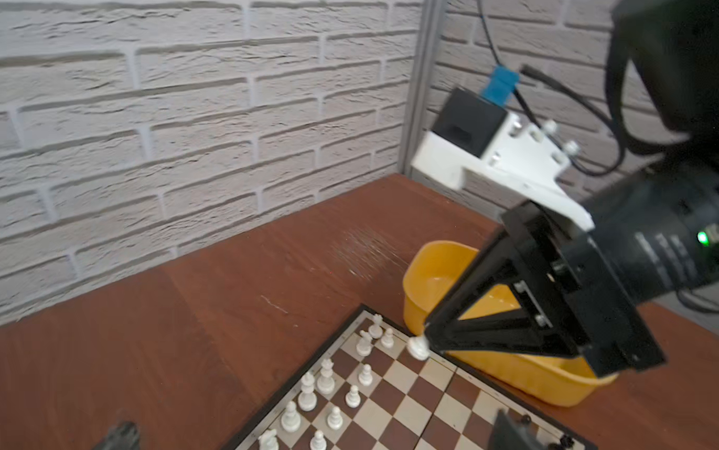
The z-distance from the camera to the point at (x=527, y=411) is 16.3 in.
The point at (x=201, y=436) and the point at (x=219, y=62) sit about 18.1 in from each other.
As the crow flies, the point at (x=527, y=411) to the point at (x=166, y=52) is 23.8 in.
